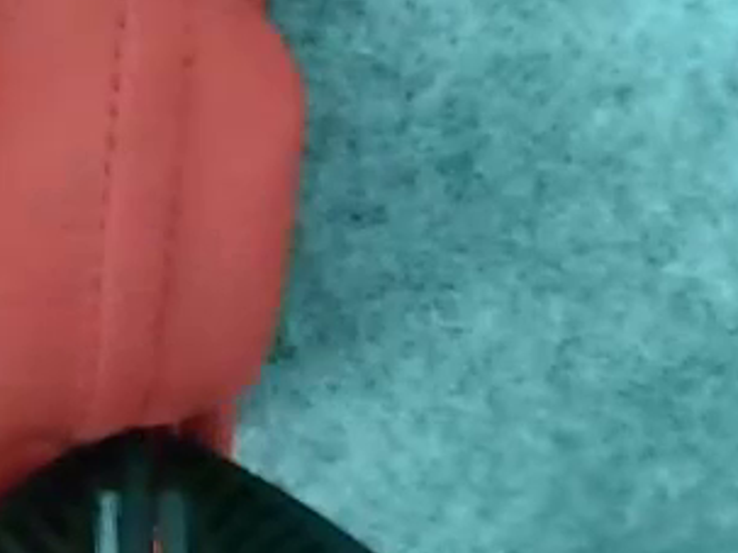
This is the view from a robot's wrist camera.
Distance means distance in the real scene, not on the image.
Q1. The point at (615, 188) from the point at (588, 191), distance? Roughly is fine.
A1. 3 millimeters

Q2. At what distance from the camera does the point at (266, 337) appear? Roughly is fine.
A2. 121 millimeters

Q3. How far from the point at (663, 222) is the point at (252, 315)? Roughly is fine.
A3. 46 millimeters

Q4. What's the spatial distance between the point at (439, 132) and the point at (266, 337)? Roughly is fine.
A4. 29 millimeters

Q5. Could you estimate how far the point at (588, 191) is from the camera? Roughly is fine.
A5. 123 millimeters

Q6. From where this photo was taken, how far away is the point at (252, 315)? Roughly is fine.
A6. 118 millimeters

